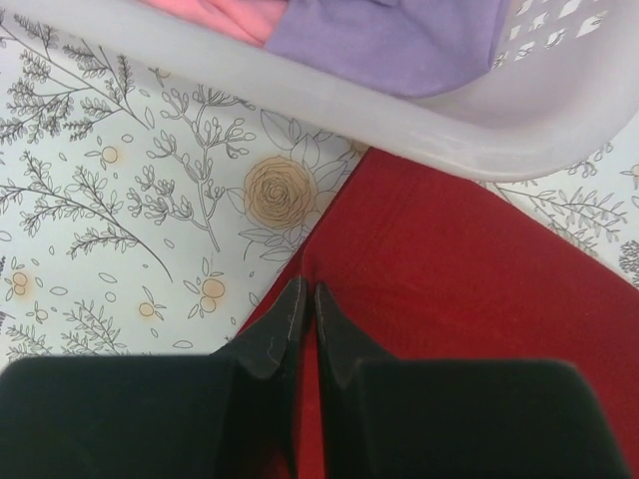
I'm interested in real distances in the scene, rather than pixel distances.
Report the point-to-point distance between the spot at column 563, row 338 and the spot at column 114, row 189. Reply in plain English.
Measured point to point, the spot at column 563, row 338 and the spot at column 114, row 189 are 25.2 cm apart.
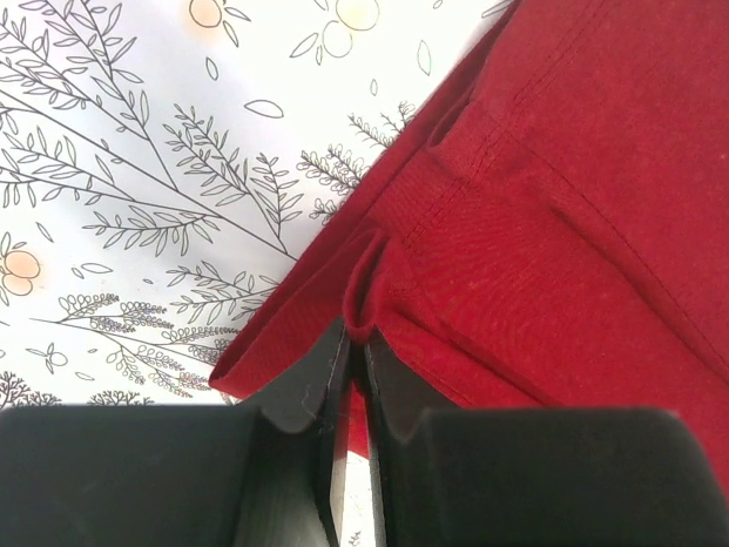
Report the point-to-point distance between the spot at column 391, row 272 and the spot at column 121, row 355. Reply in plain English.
Measured point to point, the spot at column 391, row 272 and the spot at column 121, row 355 are 10.1 cm apart.
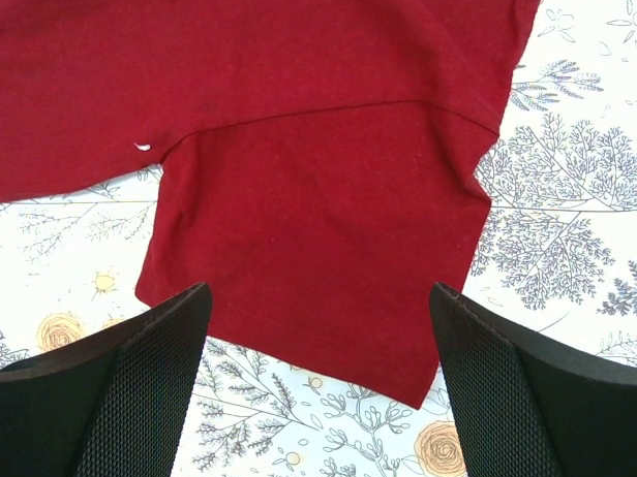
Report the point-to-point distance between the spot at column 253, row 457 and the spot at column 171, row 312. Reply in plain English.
Measured point to point, the spot at column 253, row 457 and the spot at column 171, row 312 are 19.3 cm apart.
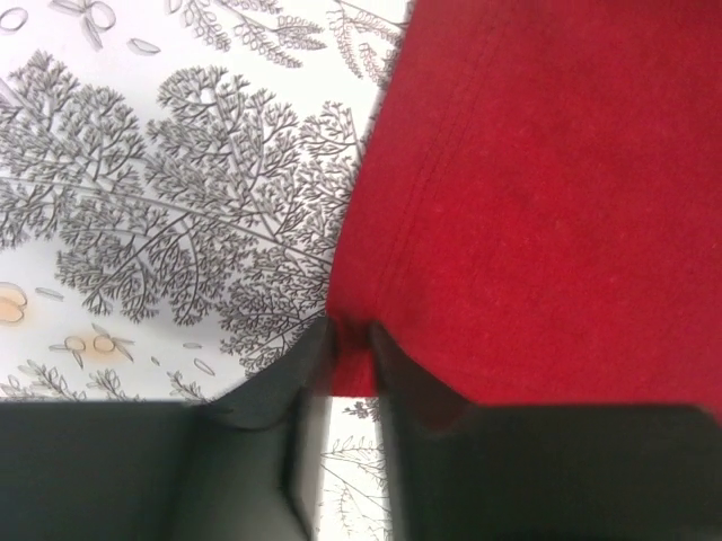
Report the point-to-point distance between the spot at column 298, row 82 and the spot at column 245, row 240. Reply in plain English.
Measured point to point, the spot at column 298, row 82 and the spot at column 245, row 240 are 4.8 cm apart.
